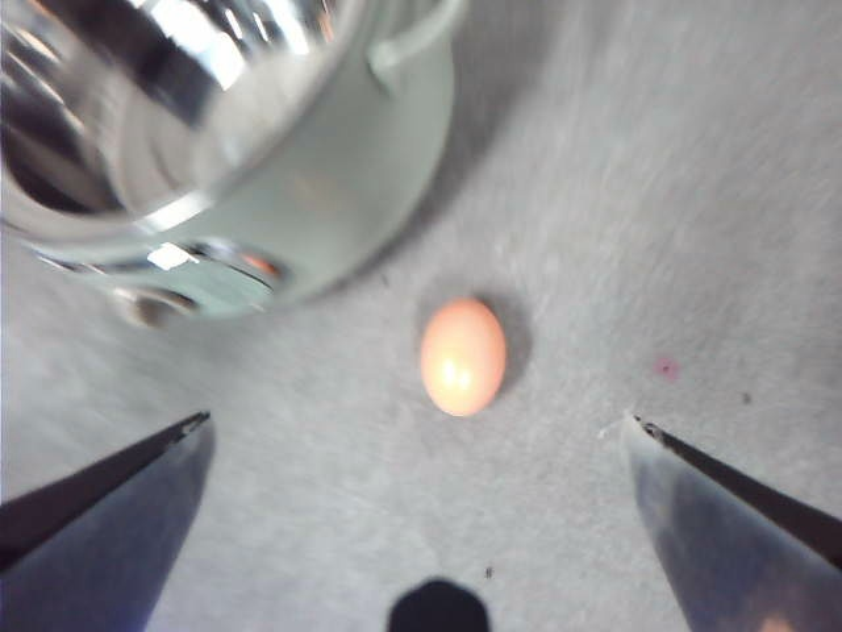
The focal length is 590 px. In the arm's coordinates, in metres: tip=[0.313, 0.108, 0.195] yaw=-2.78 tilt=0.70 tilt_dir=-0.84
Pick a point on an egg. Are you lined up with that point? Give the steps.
Egg: pixel (463, 345)
Spot straight below the gripper: (530, 459)
Gap right in the image ≈ -0.025 m
Gap up in the image ≈ 0.052 m
Image right, in the arm's axes = (cos(yaw), sin(yaw)) = (cos(-2.78), sin(-2.78)) = (-0.935, -0.354)
Image up, in the arm's axes = (-sin(yaw), cos(yaw)) = (0.354, -0.935)
Move = gap right · image right + gap up · image up = -0.025 · (-0.935, -0.354) + 0.052 · (0.354, -0.935) = (0.042, -0.040) m
New position = tip + move = (0.313, 0.108) + (0.042, -0.040) = (0.355, 0.068) m
Length of the move = √(0.042² + (-0.040)²) = 0.058 m
Lined up (within 0.02 m)? 0.058 ≥ 0.02, so no
